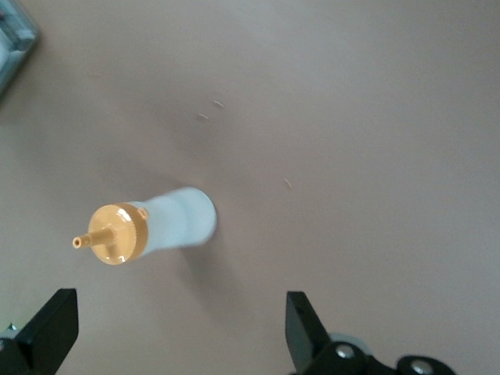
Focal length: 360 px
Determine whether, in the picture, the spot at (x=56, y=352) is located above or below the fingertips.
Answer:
below
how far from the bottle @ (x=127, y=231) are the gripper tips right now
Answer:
149 mm
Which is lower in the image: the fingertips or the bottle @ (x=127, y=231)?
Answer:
the fingertips
